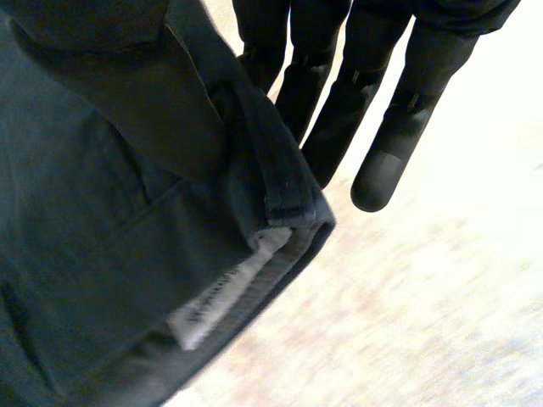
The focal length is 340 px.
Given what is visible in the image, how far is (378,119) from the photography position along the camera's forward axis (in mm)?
683

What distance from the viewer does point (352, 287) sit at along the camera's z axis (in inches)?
26.35

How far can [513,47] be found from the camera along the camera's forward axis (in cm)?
65.9

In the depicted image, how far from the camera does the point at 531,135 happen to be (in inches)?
25.44

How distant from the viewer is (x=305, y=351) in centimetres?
67.2

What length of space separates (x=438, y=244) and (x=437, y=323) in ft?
0.502

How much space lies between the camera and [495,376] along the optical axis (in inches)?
24.71

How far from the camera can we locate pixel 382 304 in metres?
0.660

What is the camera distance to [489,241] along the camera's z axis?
645mm

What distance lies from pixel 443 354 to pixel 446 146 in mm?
407

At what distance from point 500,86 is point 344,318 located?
1.828 feet

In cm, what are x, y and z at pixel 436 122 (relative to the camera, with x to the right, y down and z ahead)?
(33.8, -15.8, 66.9)

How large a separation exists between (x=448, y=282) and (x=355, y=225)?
0.211m

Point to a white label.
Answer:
[223, 298]

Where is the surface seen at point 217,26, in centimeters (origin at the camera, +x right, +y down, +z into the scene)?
(-11.2, -38.5, 73.4)
